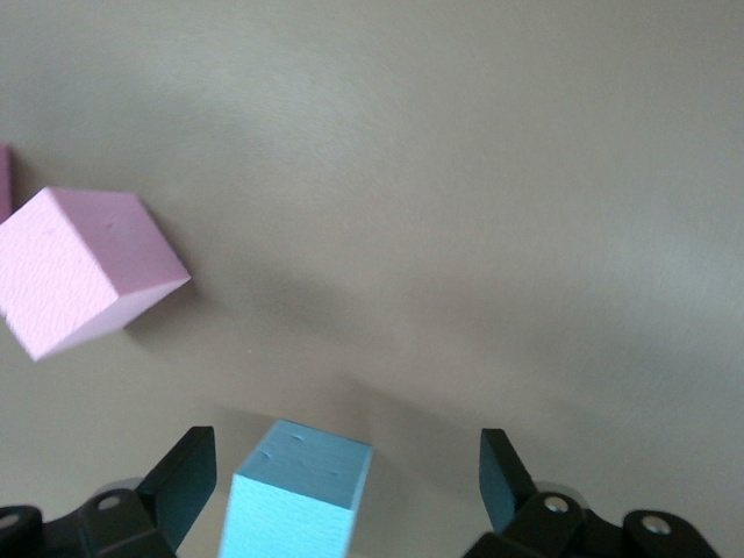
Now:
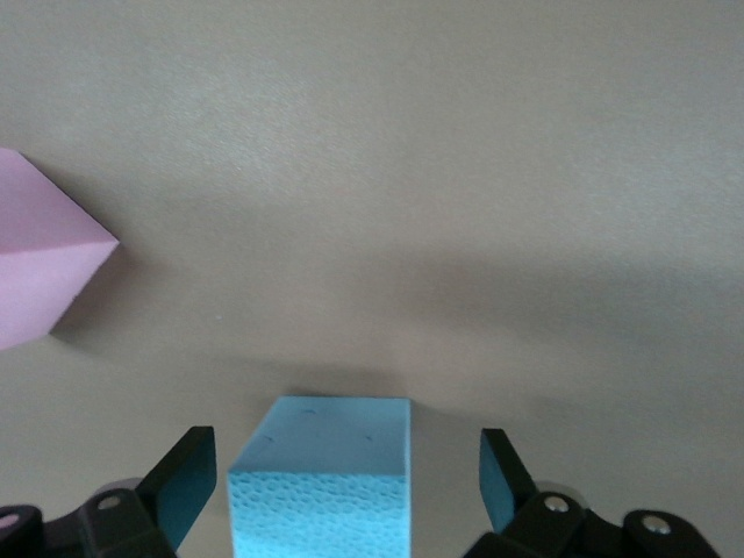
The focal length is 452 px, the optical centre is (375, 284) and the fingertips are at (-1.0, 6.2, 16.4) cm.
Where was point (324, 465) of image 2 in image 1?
[301, 488]
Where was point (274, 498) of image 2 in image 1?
[264, 510]
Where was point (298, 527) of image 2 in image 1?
[276, 538]
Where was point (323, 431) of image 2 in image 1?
[305, 461]
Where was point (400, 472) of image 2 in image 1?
[349, 507]
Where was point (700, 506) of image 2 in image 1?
out of view
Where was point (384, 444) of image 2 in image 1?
[344, 481]
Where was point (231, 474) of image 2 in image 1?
[235, 482]
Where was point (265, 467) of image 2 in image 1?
[260, 480]
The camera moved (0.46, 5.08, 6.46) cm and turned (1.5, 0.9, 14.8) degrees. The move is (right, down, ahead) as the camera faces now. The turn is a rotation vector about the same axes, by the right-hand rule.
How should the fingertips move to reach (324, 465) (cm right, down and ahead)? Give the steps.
Same point in image 1: (301, 488)
Lens distortion: small
Corrected for the turn = (301, 488) rotated by (-1.5, -0.9, -14.8) degrees = (350, 516)
Disparity in y = 516 - 465 = 51 px
Pixels from centre = 516 - 284 = 232 px
Depth = (focal length * move down - pixels from centre * move ahead) / disparity = (452 * 5.08 - 232 * 6.46) / 51 = (2296.16 - 1498.72) / 51 = 797.44 / 51 = 15.6 cm
Right of the camera = (x - centre x) * depth / focal length = (324 - 375) * 15.6 / 452 = -1.8 cm
Down from the camera = (y - centre y) * depth / focal length = (465 - 284) * 15.6 / 452 = 6.2 cm
From the fingertips = (right, down, depth) - fingertips = (-1.8, 6.2, 15.6) - (-1.0, 6.2, 16.4) = (-0.8, 0.0, -0.8) cm
Between the fingers? yes
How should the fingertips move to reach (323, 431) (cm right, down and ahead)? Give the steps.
Same point in image 1: (305, 461)
Lens distortion: small
Corrected for the turn = (305, 461) rotated by (-1.5, -0.9, -14.8) degrees = (347, 488)
Disparity in y = 488 - 431 = 57 px
Pixels from centre = 488 - 284 = 204 px
Depth = (focal length * move down - pixels from centre * move ahead) / disparity = (452 * 5.08 - 204 * 6.46) / 57 = (2296.16 - 1317.84) / 57 = 978.32 / 57 = 17.2 cm
Right of the camera = (x - centre x) * depth / focal length = (323 - 375) * 17.2 / 452 = -2.0 cm
Down from the camera = (y - centre y) * depth / focal length = (431 - 284) * 17.2 / 452 = 5.6 cm
From the fingertips = (right, down, depth) - fingertips = (-2.0, 5.6, 17.2) - (-1.0, 6.2, 16.4) = (-1.0, -0.6, 0.8) cm
Between the fingers? maybe
